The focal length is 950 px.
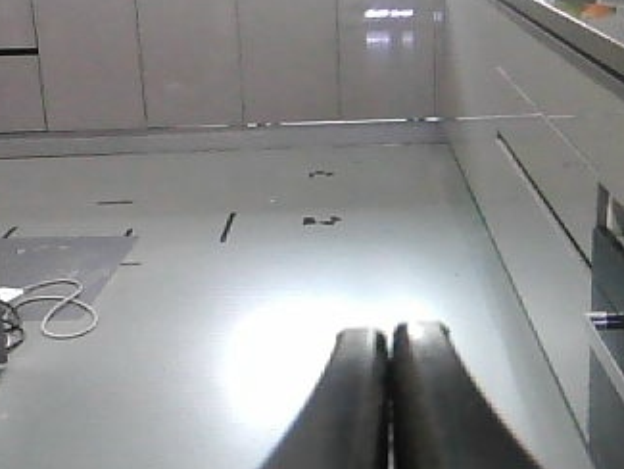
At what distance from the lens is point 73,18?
3.721 m

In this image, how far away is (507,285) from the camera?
2.474 metres

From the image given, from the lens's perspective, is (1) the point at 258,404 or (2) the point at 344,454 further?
(1) the point at 258,404

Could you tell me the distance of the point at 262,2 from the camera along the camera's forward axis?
3714 mm

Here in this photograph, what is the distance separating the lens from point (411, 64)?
3832mm

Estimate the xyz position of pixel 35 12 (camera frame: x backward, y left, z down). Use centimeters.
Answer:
(-370.9, 106.2, -85.7)

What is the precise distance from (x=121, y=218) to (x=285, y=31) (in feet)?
3.587

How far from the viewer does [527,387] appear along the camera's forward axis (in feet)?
6.484

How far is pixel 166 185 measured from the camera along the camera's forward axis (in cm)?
348.8

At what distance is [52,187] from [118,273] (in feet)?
3.134

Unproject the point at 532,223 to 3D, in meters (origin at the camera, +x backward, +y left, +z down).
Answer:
(-2.022, -0.474, -0.021)

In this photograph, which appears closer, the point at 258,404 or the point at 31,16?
the point at 258,404

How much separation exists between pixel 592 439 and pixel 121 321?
1.229 m

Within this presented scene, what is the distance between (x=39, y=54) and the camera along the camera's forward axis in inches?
148.48

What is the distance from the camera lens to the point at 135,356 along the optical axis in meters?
2.223

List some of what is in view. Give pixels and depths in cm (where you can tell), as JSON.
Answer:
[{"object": "looped white cable", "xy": [47, 304]}, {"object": "glossy grey floor", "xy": [181, 368], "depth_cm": 214.9}]

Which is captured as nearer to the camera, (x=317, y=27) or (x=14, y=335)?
(x=14, y=335)

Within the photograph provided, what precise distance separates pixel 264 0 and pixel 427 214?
121.8 cm
